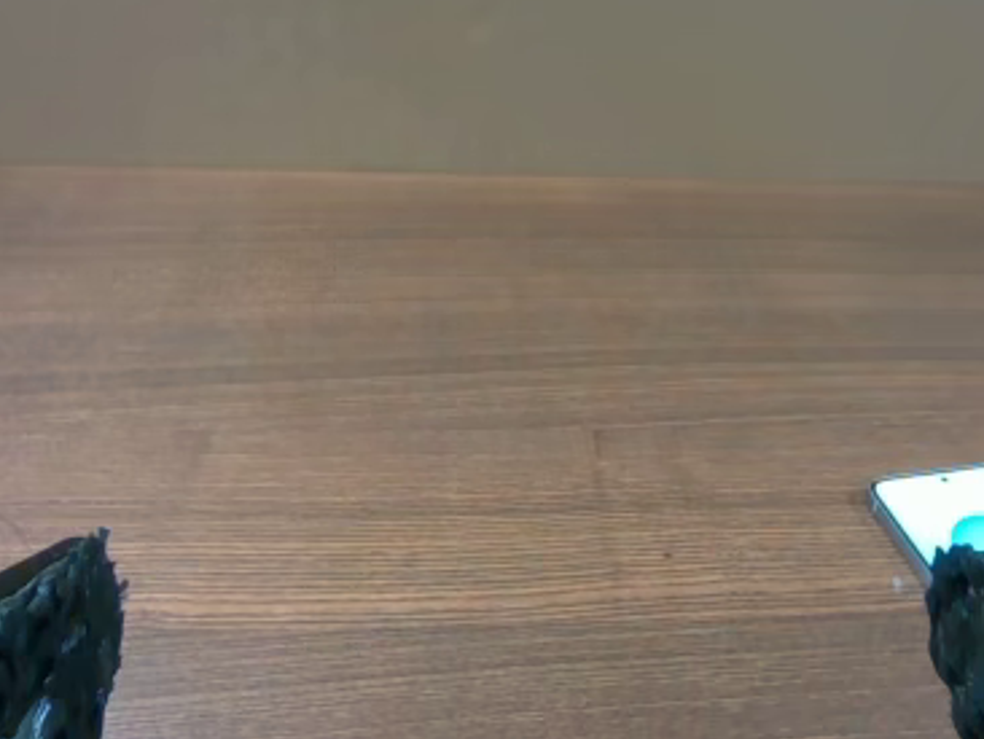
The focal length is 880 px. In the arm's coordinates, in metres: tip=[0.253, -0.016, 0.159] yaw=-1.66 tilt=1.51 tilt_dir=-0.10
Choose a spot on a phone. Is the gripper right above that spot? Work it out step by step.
Phone: pixel (977, 506)
Going straight down, the gripper lands: below the image
Gap right in the image ~ 0.186 m
Gap up in the image ~ 0.194 m
Image right, in the arm's axes = (cos(yaw), sin(yaw)) = (cos(-1.66), sin(-1.66)) = (-0.089, -0.996)
Image up, in the arm's axes = (-sin(yaw), cos(yaw)) = (0.996, -0.089)
Move = gap right * image right + gap up * image up = 0.186 * (-0.089, -0.996) + 0.194 * (0.996, -0.089) = (0.177, -0.203) m
Target = tip + move = (0.253, -0.016) + (0.177, -0.203) = (0.430, -0.219) m
Distance to move = sqrt(0.177**2 + (-0.203)**2) = 0.269 m
Lined up (within 0.02 m)? 0.269 >= 0.02, so no
